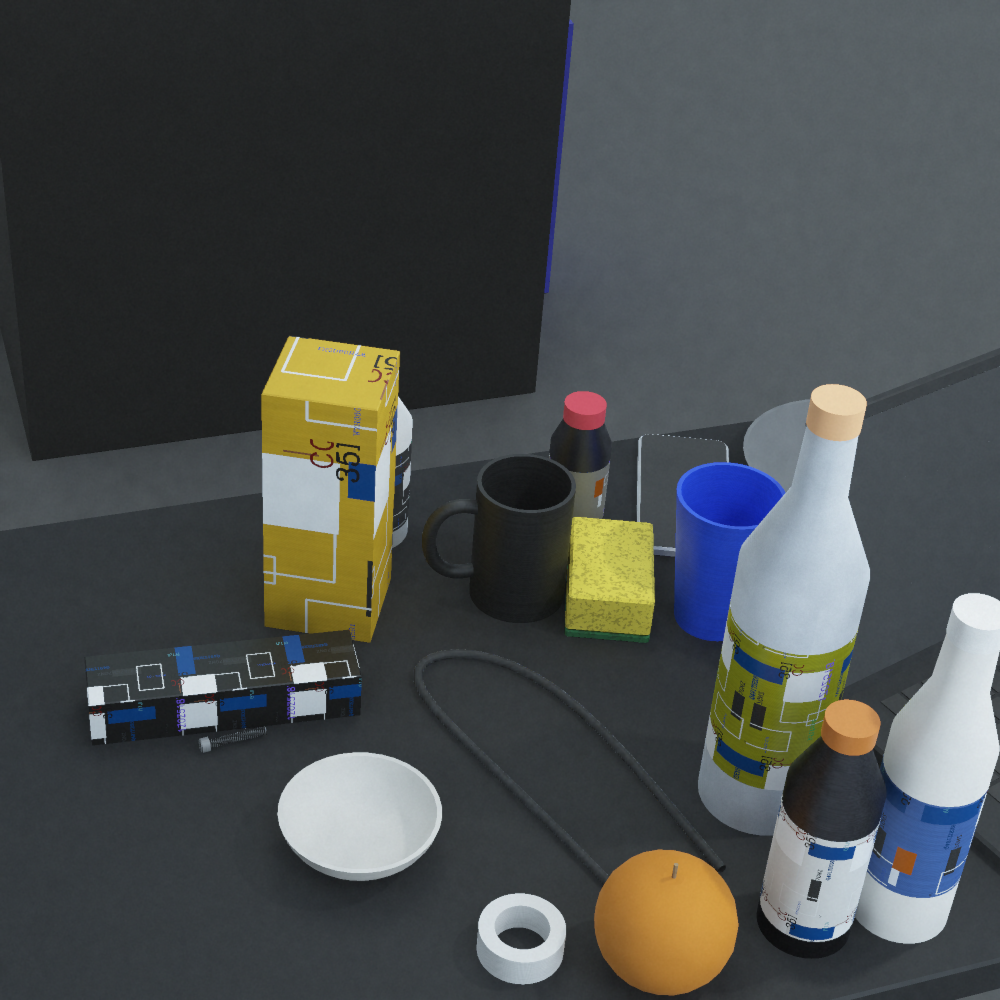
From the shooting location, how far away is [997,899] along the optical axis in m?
1.144

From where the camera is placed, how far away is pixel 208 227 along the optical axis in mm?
2836

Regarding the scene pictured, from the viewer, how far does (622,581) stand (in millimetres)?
1304

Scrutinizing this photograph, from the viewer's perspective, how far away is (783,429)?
59.34 inches

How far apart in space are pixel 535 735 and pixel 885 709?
9.23 inches

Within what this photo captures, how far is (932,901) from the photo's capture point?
42.98 inches

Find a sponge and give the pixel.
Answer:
(610, 580)

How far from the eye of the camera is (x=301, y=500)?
1.228 meters

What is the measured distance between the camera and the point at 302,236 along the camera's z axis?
289.8cm

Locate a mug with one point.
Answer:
(513, 539)

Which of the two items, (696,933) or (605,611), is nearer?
(696,933)

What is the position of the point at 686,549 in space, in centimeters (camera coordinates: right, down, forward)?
(12.6, 3.3, 127.8)

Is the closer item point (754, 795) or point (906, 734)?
point (906, 734)

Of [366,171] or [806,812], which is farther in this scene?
[366,171]

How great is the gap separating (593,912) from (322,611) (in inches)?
11.59

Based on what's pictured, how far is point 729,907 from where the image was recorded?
1047 mm

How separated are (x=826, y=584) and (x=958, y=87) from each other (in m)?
3.558

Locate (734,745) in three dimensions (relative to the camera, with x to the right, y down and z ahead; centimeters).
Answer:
(14.2, 14.8, 114.1)

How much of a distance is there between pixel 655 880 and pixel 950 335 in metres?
2.596
